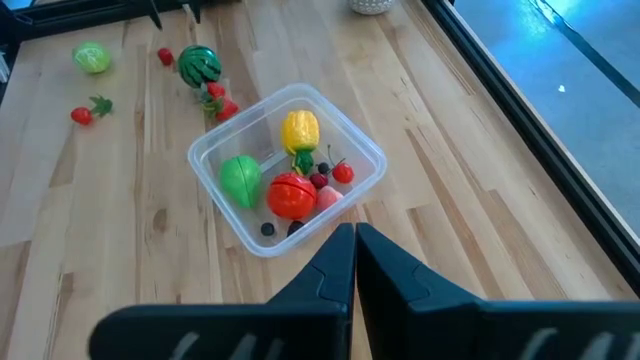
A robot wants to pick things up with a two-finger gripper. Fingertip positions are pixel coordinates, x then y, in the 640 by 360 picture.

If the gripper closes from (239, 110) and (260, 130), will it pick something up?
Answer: Yes

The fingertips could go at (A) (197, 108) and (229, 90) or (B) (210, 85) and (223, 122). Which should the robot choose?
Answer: A

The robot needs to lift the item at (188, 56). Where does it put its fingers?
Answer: [[177, 87], [228, 63]]

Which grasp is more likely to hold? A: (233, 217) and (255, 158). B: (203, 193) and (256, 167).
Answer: A

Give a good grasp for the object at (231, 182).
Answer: [[219, 201], [271, 173]]

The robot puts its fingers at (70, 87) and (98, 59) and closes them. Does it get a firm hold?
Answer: No

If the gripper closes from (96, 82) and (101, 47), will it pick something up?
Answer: Yes

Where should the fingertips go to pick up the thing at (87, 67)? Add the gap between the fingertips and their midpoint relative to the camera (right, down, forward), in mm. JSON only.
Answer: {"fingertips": [[78, 75], [117, 54]], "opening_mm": 66, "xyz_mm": [-362, -186, 518]}

